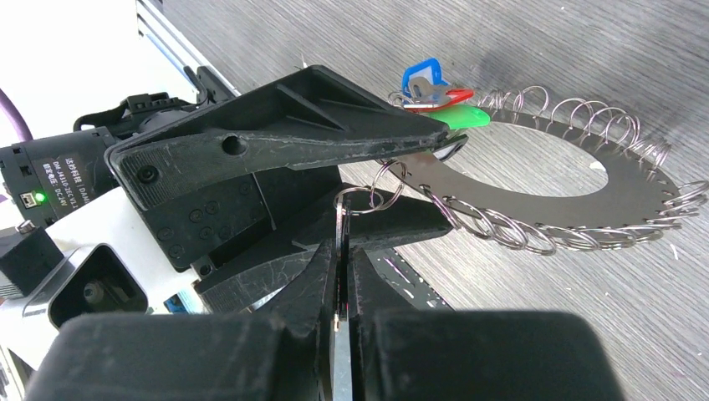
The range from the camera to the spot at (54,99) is 24.3 in.
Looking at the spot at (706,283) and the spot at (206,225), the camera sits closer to the spot at (206,225).
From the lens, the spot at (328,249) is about 5.0 in away.
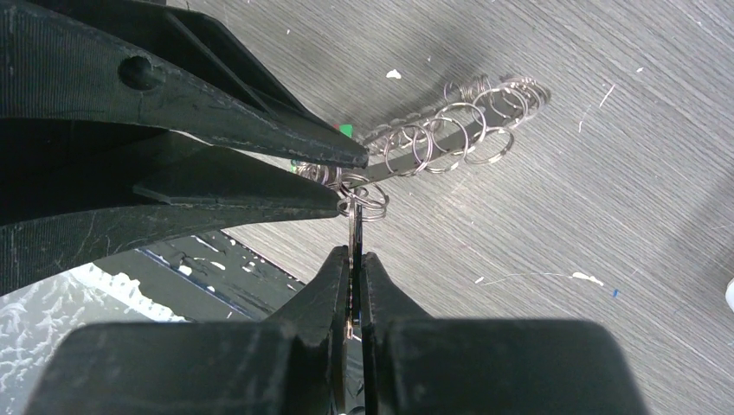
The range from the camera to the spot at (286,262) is 13.2 in.
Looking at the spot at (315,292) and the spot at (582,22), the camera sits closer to the spot at (315,292).
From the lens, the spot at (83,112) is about 3.1 in away.
